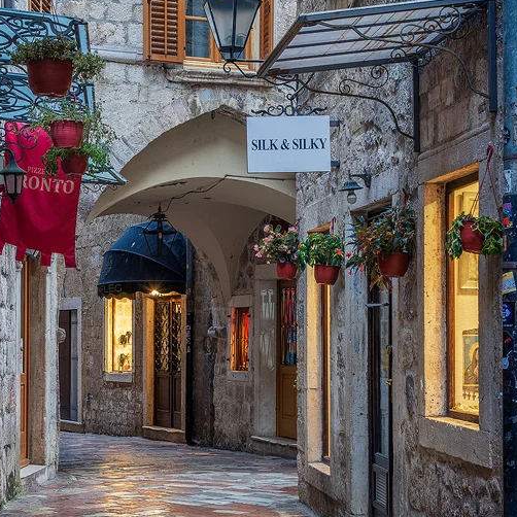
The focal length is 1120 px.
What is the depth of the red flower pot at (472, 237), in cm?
487.5
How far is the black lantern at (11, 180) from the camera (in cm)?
850.0
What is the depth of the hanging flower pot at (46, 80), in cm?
582.8
